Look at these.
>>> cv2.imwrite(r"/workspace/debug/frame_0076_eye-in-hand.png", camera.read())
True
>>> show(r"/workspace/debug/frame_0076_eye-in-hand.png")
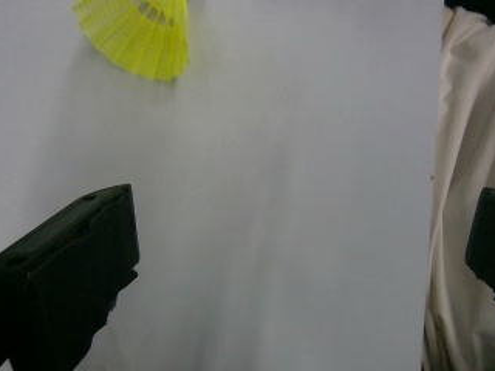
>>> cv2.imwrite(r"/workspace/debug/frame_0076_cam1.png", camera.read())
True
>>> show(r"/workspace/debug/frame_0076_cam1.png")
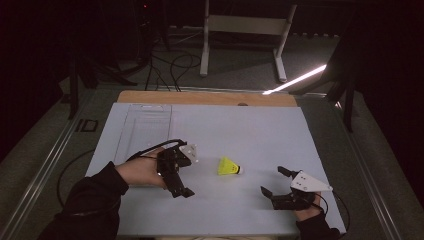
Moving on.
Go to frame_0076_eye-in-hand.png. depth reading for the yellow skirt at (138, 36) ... 0.215 m
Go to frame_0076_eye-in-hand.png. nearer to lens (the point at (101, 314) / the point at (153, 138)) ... the point at (101, 314)
